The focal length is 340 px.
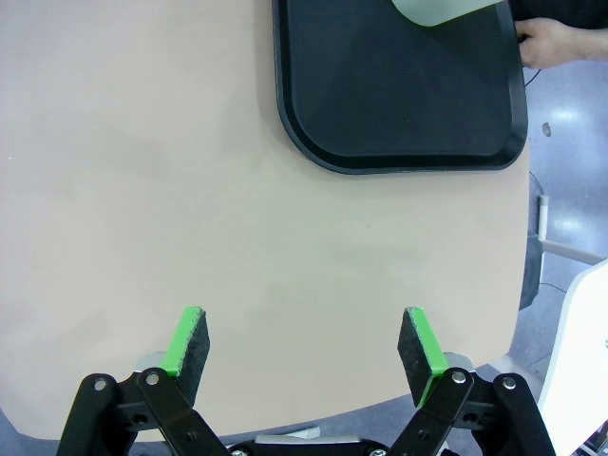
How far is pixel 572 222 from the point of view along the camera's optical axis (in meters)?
1.40

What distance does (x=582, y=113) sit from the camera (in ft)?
4.40

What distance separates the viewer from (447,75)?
28.0 centimetres

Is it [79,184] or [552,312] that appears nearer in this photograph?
[79,184]

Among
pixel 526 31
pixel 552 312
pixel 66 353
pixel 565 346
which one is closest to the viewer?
pixel 66 353

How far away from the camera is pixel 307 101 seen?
0.25 meters

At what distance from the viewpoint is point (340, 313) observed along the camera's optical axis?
0.30 m

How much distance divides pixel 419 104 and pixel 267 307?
22.0 centimetres

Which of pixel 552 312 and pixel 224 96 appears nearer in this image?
pixel 224 96

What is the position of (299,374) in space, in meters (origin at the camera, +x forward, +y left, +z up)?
(0.301, 0.005, -0.129)

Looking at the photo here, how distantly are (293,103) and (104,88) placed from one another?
14.9cm

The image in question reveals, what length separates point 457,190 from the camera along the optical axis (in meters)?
0.31

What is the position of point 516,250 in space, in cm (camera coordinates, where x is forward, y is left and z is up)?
(34.7, -24.5, -1.7)

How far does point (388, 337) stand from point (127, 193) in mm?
266

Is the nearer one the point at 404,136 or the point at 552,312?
the point at 404,136

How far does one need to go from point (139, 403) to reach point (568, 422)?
841 mm

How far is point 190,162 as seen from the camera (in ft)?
0.80

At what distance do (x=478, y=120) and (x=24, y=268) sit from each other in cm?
43.6

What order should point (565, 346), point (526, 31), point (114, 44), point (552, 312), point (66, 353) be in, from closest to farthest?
point (114, 44) → point (66, 353) → point (526, 31) → point (565, 346) → point (552, 312)

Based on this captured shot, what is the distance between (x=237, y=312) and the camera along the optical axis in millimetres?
274

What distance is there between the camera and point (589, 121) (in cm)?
136.7

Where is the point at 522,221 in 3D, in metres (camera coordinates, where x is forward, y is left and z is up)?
(0.342, -0.252, 0.016)

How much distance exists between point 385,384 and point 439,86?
0.30m
